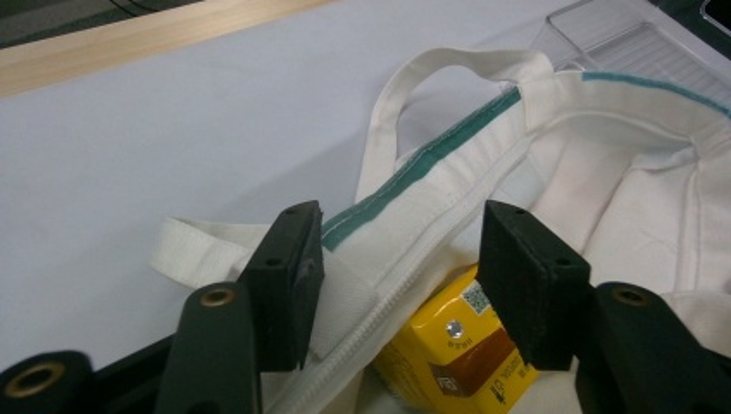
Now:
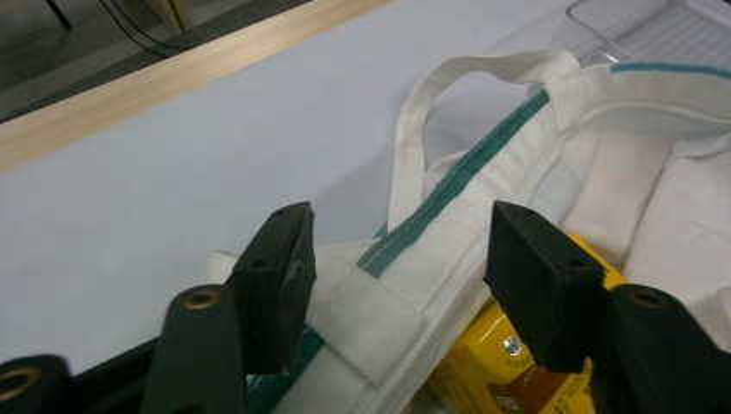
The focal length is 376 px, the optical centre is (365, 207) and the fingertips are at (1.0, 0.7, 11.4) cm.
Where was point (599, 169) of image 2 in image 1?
[562, 173]
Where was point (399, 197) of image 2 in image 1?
[367, 182]
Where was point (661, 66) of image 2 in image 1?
[628, 79]
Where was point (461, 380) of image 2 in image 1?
[407, 364]
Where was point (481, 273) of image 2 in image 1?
[438, 254]
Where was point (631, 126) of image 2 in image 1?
[596, 135]
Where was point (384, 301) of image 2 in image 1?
[336, 275]
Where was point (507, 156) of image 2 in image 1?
[474, 147]
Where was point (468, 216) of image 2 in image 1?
[429, 198]
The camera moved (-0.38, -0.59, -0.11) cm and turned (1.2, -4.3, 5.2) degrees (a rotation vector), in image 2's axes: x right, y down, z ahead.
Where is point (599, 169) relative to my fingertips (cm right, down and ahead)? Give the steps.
In image 1: (562, 173)
Lens distortion: small
Without the rotation = (562, 173) rotated by (-1.2, 4.3, -5.2) degrees = (595, 160)
Parallax in y = 160 - 169 = -9 px, too small to triangulate
Depth ≈ 24.2 cm
Right of the camera = (x - centre x) × depth / focal length = (599 - 365) × 24.2 / 376 = 15.1 cm
Down from the camera = (y - centre y) × depth / focal length = (169 - 207) × 24.2 / 376 = -2.4 cm
From the fingertips = (right, down, depth) - fingertips = (15.1, -2.4, 24.2) - (1.0, 0.7, 11.4) = (14.1, -3.1, 12.8) cm
Between the fingers? no
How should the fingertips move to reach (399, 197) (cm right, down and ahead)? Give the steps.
In image 1: (367, 182)
Lens distortion: small
Without the rotation = (367, 182) rotated by (-1.2, 4.3, -5.2) degrees = (393, 188)
Parallax in y = 188 - 197 = -9 px, too small to triangulate
Depth ≈ 26.9 cm
Right of the camera = (x - centre x) × depth / focal length = (399 - 365) × 26.9 / 376 = 2.4 cm
Down from the camera = (y - centre y) × depth / focal length = (197 - 207) × 26.9 / 376 = -0.7 cm
From the fingertips = (right, down, depth) - fingertips = (2.4, -0.7, 26.9) - (1.0, 0.7, 11.4) = (1.4, -1.4, 15.5) cm
Between the fingers? no
